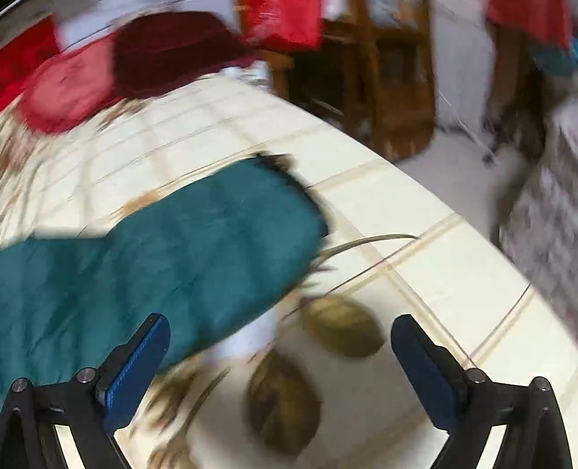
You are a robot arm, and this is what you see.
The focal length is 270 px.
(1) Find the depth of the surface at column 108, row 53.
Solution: Around 23.0 in.
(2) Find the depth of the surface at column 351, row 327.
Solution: Around 6.5 in.
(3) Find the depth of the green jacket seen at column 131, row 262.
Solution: Around 6.9 in.
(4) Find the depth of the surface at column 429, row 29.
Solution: Around 26.3 in.
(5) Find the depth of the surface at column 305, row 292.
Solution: Around 7.2 in.
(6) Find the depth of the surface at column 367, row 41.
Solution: Around 25.0 in.
